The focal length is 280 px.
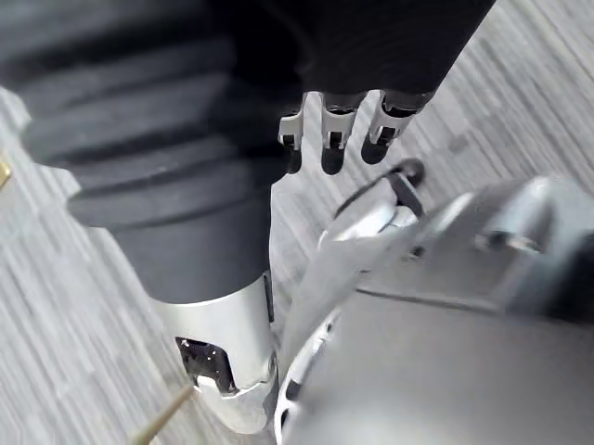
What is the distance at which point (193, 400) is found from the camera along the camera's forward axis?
0.617 m

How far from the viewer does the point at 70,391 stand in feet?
2.353

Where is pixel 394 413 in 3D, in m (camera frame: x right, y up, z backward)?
(0.030, -0.052, -0.079)

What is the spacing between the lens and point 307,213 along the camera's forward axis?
0.554 m

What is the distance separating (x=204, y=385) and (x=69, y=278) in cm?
77.6

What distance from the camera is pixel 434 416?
72mm

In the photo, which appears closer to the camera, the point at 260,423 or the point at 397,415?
the point at 397,415

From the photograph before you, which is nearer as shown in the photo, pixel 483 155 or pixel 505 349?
pixel 505 349

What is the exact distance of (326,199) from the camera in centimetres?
54.6

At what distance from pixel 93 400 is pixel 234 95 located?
3.052ft

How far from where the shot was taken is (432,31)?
0.050 meters

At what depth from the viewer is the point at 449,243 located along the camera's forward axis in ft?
0.398

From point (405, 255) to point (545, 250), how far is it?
59 millimetres

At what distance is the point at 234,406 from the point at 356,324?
6.2 centimetres

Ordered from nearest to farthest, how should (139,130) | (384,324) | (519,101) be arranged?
(139,130) < (384,324) < (519,101)

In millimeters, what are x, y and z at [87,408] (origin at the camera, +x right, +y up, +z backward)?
(-519, -451, -707)

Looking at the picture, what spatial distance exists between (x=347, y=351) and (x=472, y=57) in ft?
1.940

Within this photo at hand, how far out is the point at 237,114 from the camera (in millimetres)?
50

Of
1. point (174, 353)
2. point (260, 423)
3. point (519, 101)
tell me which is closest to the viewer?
point (260, 423)

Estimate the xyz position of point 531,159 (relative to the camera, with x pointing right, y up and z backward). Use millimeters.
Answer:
(408, 123, -471)

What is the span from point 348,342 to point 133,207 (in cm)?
9.4

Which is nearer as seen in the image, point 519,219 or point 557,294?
point 557,294

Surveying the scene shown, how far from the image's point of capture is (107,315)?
2.191ft
